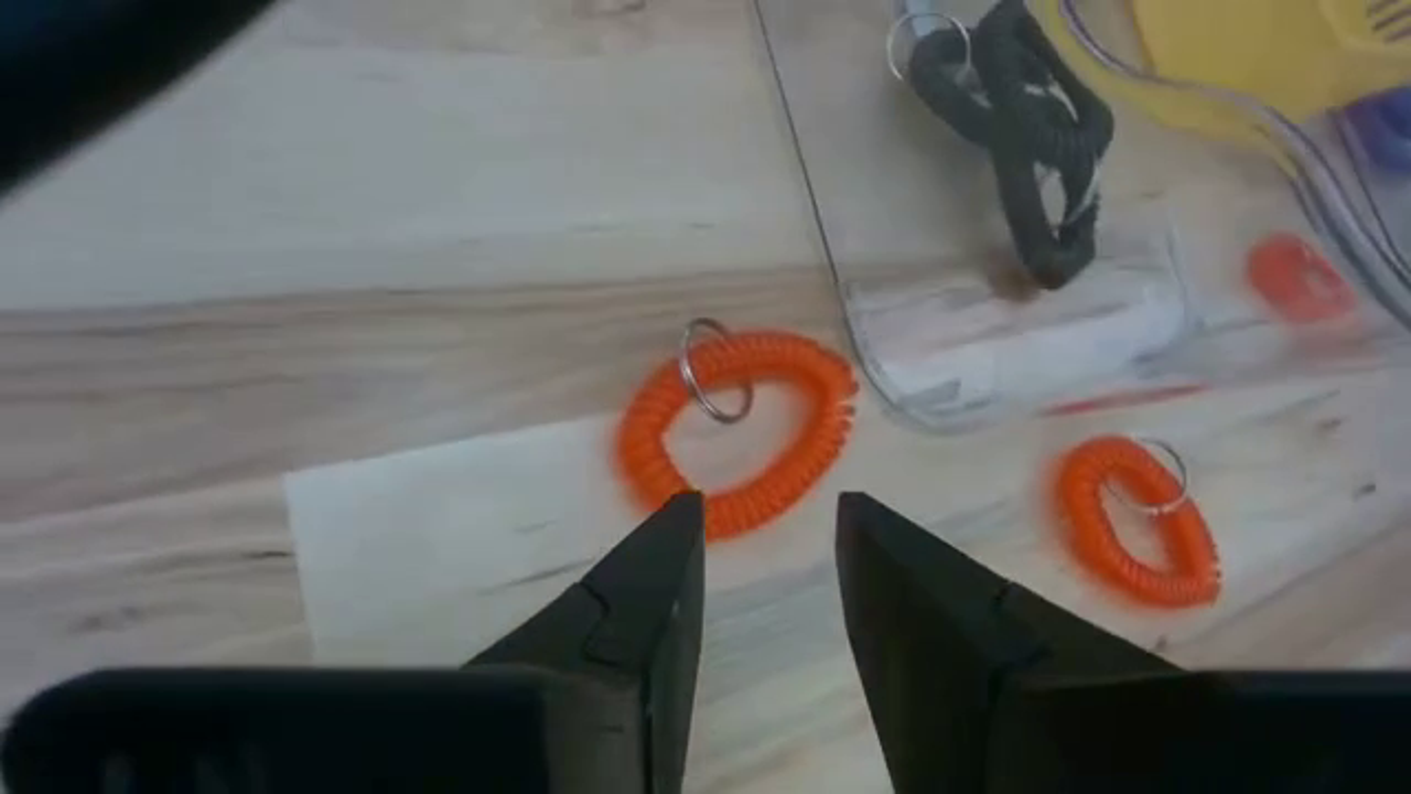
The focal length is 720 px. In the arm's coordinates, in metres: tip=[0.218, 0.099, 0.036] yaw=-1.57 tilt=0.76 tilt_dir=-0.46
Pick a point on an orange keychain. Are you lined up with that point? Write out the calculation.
Orange keychain: pixel (737, 433)
Spot straight below the gripper: (668, 559)
Gap right in the picture ≈ 0.016 m
Gap up in the picture ≈ 0.029 m
Picture right, in the arm's axes = (cos(yaw), sin(yaw)) = (cos(-1.57), sin(-1.57)) = (0.001, -1.000)
Picture up, in the arm's axes = (-sin(yaw), cos(yaw)) = (1.000, 0.001)
Move = gap right · picture right + gap up · picture up = 0.016 · (0.001, -1.000) + 0.029 · (1.000, 0.001) = (0.029, -0.016) m
New position = tip + move = (0.218, 0.099) + (0.029, -0.016) = (0.247, 0.083) m
Length of the move = √(0.029² + (-0.016)²) = 0.033 m
Lined up (within 0.02 m)? 0.033 ≥ 0.02, so no
